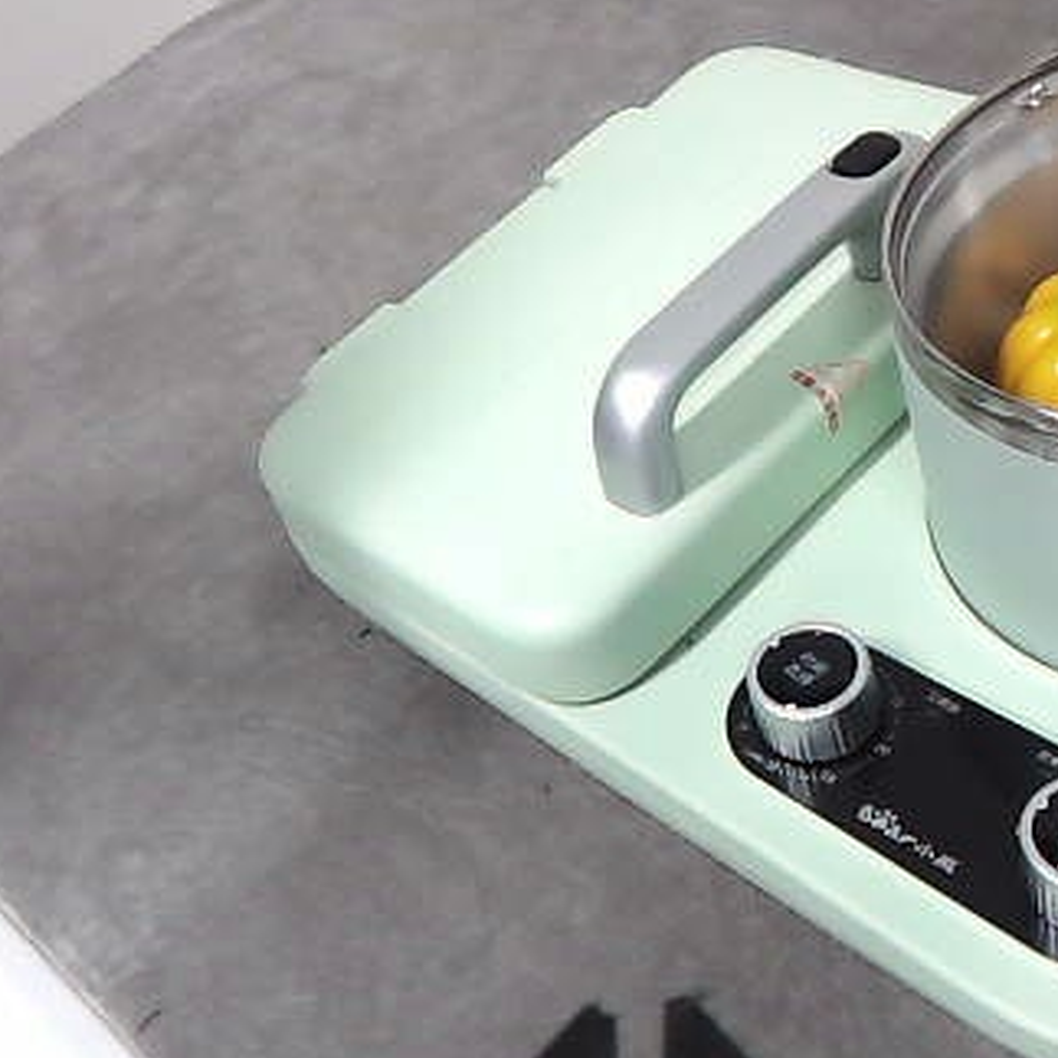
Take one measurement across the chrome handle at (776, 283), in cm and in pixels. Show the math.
Physical size ≈ 13.2 cm
Endpoints: (600, 477), (909, 138)
Apparent size = √((909 − 600)² + (477 − 138)²) = 459 px
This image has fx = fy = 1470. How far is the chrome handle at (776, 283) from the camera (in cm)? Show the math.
Depth = focal length × physical size ÷ apparent size = 1470 × 13.2 ÷ 459 = 42.3 cm
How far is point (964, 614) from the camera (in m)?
0.41
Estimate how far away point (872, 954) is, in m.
0.37
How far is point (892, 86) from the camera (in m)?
0.50
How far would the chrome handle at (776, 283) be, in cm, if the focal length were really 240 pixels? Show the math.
Depth = focal length × physical size ÷ apparent size = 240 × 13.2 ÷ 459 = 6.9 cm
